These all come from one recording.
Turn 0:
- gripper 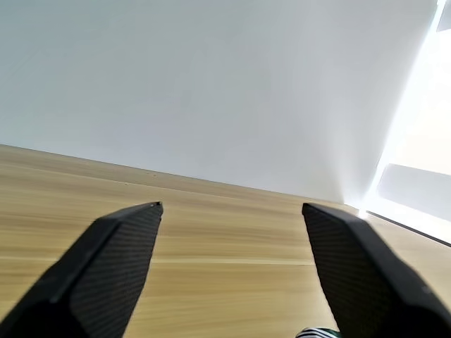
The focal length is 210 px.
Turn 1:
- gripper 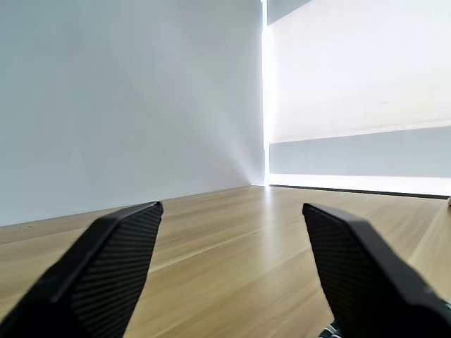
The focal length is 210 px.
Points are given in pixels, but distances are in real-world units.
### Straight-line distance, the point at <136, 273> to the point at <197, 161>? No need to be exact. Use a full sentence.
The real-world distance between the point at <136, 273> and the point at <197, 161> is approximately 0.76 meters.

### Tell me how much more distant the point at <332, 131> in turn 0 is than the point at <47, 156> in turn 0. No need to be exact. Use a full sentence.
With the point at <47, 156> in turn 0 set to zero depth, the point at <332, 131> in turn 0 sits at 0.27 meters.

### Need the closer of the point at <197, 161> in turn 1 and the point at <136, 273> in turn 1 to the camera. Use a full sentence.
Checking the point at <197, 161> in turn 1 against the point at <136, 273> in turn 1, the one with less depth is the point at <136, 273> in turn 1.

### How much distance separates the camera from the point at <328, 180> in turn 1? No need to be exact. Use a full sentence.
The point at <328, 180> in turn 1 has a depth from the camera of 0.87 meters.

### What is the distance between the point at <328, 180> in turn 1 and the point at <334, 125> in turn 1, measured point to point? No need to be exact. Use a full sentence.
The distance of the point at <328, 180> in turn 1 from the point at <334, 125> in turn 1 is about 0.22 meters.

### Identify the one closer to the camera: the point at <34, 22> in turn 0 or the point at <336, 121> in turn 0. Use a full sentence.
The point at <34, 22> in turn 0 and the point at <336, 121> in turn 0 differ in depth, and the closer of them is the point at <34, 22> in turn 0.

